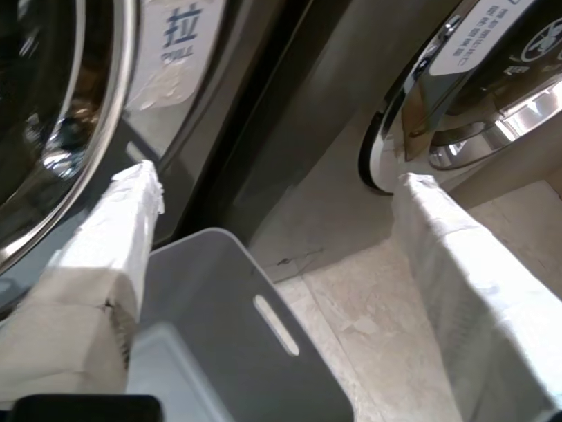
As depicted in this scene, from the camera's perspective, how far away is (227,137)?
15.77 inches

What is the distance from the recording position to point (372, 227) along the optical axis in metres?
0.785

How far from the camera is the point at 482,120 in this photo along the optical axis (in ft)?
1.955

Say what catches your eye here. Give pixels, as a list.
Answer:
- white pull tag (179, 30)

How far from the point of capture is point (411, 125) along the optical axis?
1.509 feet

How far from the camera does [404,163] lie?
0.542m

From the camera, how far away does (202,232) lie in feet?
1.564

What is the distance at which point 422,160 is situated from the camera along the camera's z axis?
0.566 metres

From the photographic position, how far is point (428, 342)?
93.0cm
